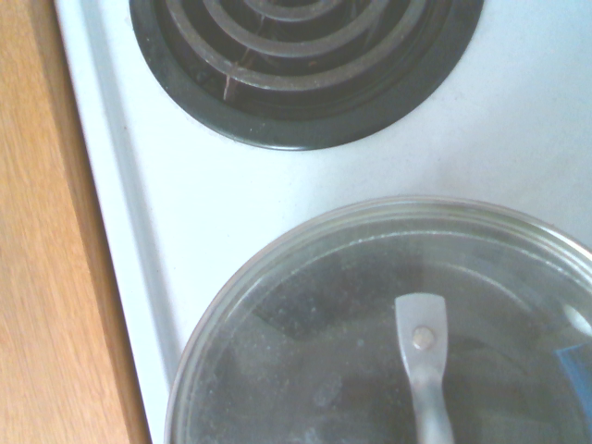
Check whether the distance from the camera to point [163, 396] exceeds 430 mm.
No.
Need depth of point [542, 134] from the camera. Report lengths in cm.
28 cm.
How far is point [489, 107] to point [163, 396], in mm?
220 mm.
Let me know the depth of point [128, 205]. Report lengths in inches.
12 in.
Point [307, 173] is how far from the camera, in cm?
29 cm.
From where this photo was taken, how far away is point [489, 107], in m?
0.28 m.
